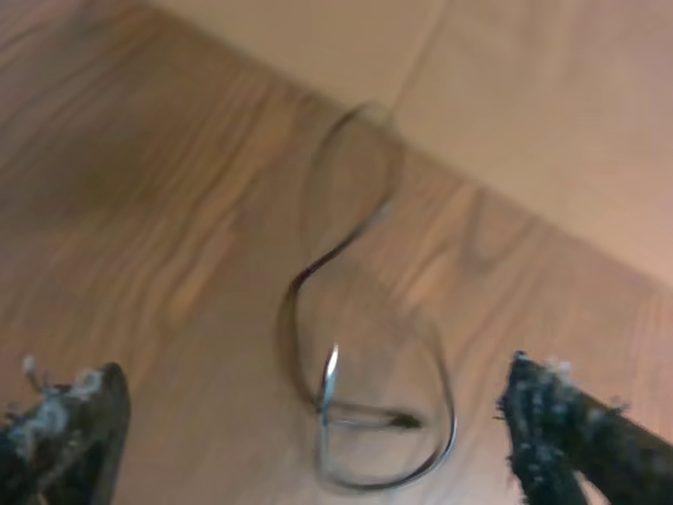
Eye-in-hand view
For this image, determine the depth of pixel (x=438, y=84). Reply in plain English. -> The depth is 42.0 centimeters.
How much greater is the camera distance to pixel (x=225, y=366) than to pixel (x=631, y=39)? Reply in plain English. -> Pixel (x=225, y=366) is 6.7 centimeters farther back.
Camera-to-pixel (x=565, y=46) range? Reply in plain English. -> Around 34.2 centimeters.
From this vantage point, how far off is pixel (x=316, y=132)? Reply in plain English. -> The depth is 47.4 centimeters.
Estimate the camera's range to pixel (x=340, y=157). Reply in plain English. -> Roughly 46.9 centimeters.
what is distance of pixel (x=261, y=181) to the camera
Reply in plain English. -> About 44.5 centimeters from the camera.
